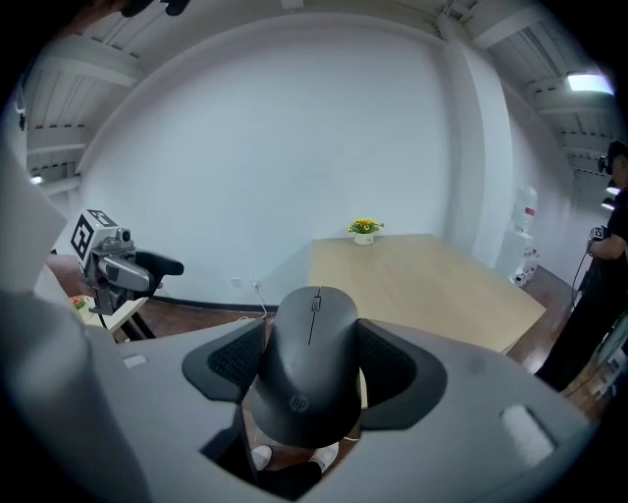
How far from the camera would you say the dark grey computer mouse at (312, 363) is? 67mm
